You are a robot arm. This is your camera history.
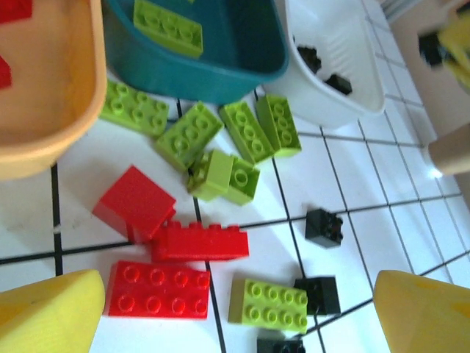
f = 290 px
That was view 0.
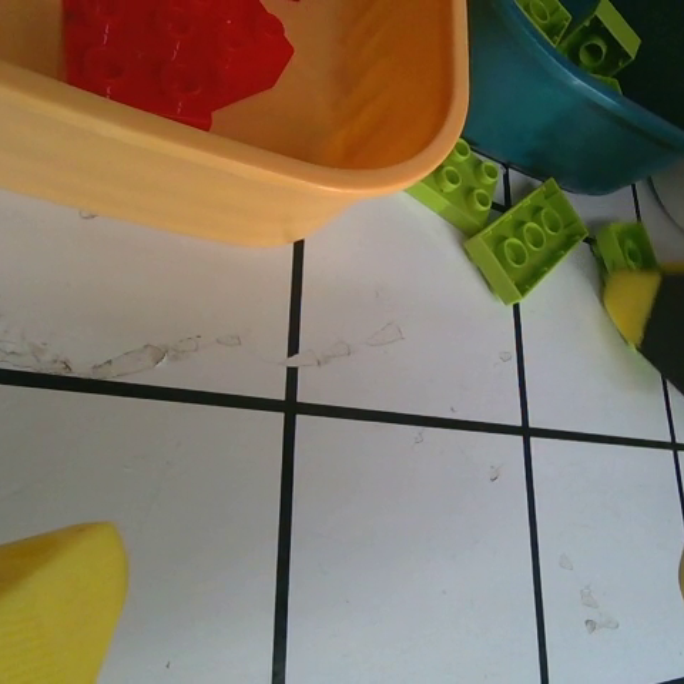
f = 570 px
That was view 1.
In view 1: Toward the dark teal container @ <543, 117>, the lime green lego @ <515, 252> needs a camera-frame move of 0.006 m right, 0.048 m up and 0.024 m back.
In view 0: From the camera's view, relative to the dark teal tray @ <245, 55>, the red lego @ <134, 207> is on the left.
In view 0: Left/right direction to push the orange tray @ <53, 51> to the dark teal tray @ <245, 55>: right.
